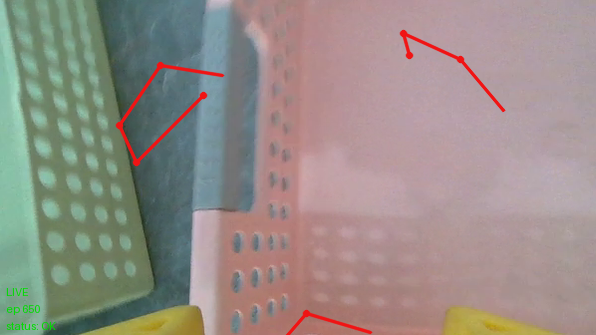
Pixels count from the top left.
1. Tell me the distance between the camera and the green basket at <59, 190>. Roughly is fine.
Approximately 18 centimetres
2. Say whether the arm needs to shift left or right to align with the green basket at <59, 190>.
Left
